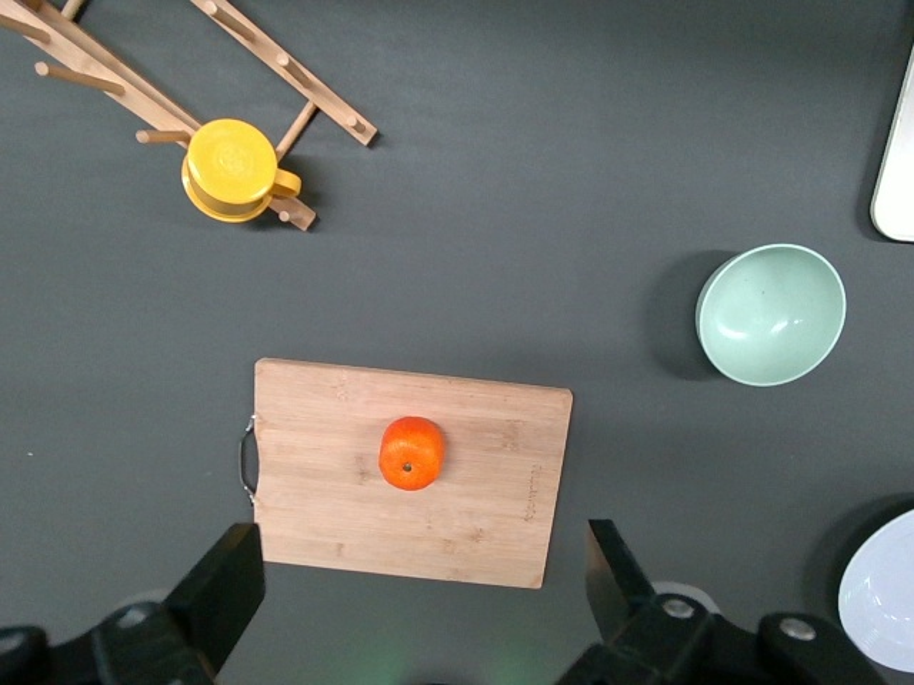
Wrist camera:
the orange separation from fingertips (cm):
37.3
